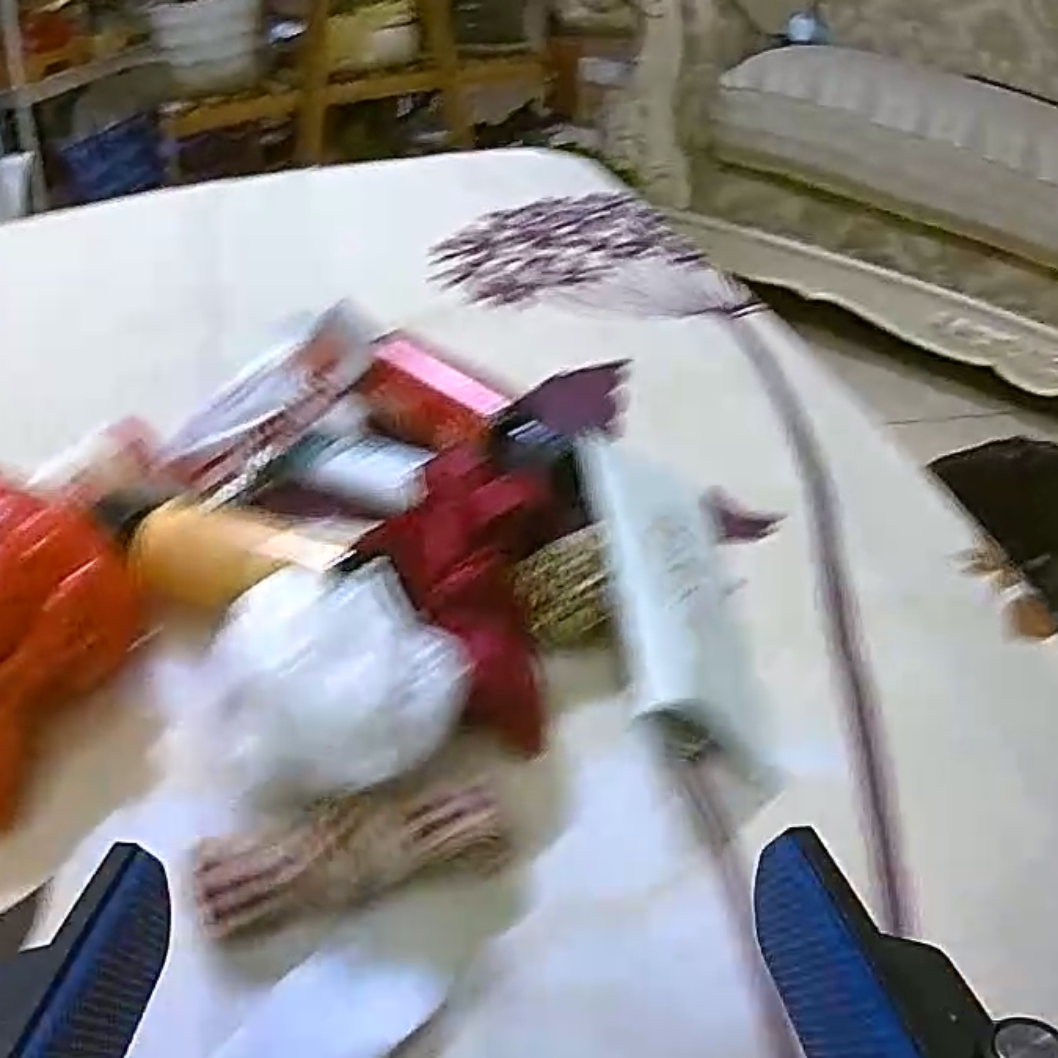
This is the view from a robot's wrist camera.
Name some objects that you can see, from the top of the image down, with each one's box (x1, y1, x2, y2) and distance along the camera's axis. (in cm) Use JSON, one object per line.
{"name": "dark red cloth", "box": [366, 447, 557, 757], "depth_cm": 18.8}
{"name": "orange tube", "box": [99, 498, 348, 614], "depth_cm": 19.6}
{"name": "white plastic bag", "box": [207, 562, 468, 802], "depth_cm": 14.4}
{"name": "striped fabric bow", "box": [193, 783, 510, 937], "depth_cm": 15.2}

